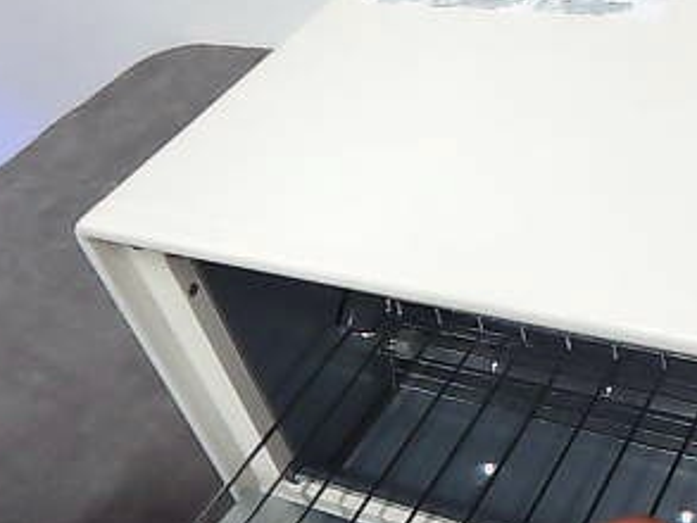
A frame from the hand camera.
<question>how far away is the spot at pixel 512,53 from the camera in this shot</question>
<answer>It's roughly 438 mm from the lens.</answer>
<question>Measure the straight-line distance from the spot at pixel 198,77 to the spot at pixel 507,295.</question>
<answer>Just about 722 mm.</answer>
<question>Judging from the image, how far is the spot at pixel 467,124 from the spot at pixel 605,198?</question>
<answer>Approximately 77 mm.</answer>
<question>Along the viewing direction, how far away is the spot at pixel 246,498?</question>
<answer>About 522 mm.</answer>
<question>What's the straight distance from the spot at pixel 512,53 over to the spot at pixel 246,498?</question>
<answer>244 mm</answer>
